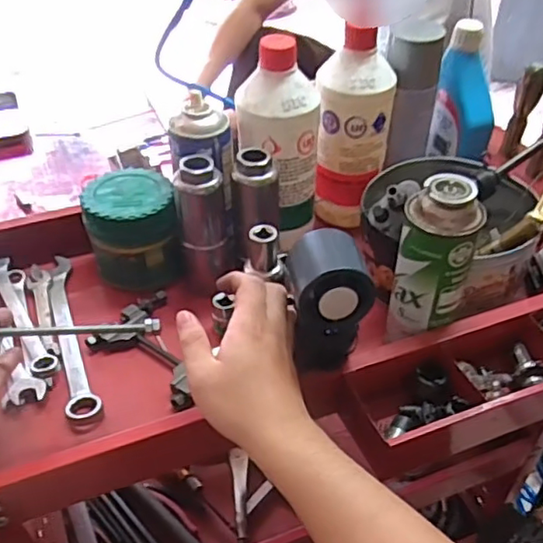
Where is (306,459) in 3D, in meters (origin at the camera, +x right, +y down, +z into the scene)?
(0.024, 0.131, 0.399)

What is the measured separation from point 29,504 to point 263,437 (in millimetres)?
321

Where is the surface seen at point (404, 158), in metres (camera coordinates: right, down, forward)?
(0.167, -0.134, 0.786)

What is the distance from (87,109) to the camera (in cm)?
223.1

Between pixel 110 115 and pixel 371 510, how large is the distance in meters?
2.050

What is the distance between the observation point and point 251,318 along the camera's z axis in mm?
458

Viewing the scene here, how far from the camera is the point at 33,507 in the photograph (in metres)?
0.593

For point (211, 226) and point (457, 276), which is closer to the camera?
point (457, 276)

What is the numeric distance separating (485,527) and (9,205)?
1.496 metres

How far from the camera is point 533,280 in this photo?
2.216 ft

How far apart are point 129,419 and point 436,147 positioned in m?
0.527

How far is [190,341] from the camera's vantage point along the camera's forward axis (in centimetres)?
45.8

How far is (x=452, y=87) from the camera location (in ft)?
2.533

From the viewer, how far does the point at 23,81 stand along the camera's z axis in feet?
7.626

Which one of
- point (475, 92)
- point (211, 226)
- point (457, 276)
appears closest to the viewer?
point (457, 276)

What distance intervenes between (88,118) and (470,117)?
5.580 feet

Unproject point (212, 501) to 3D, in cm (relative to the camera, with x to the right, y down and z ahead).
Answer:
(-8.1, 31.5, 77.9)

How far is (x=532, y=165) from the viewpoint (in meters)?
0.775

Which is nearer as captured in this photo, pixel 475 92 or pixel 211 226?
pixel 211 226

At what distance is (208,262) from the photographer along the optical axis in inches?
26.19

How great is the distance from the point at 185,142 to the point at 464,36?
0.358 metres

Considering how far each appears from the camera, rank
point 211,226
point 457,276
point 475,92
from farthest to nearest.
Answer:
1. point 475,92
2. point 211,226
3. point 457,276
